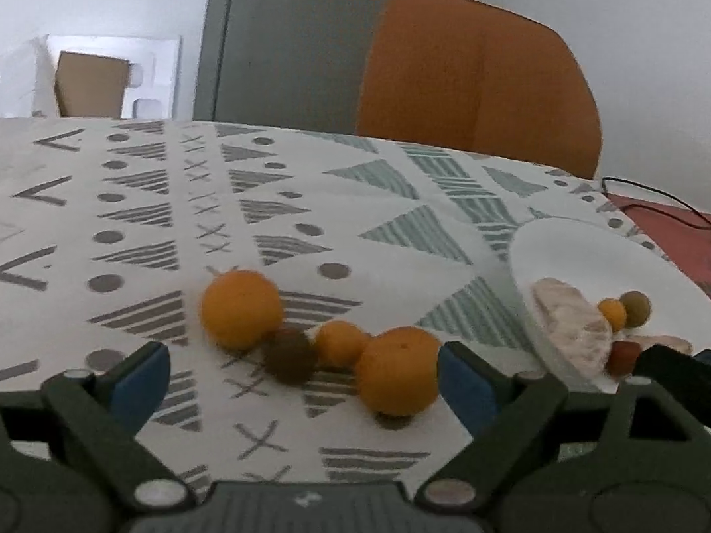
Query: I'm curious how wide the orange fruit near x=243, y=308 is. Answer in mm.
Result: About 37 mm.
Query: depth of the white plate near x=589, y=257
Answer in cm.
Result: Maybe 32.0 cm.
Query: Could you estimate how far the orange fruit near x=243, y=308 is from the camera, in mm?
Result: Looks like 213 mm.
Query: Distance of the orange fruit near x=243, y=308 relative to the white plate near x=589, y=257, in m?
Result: Somewhere around 0.259 m.
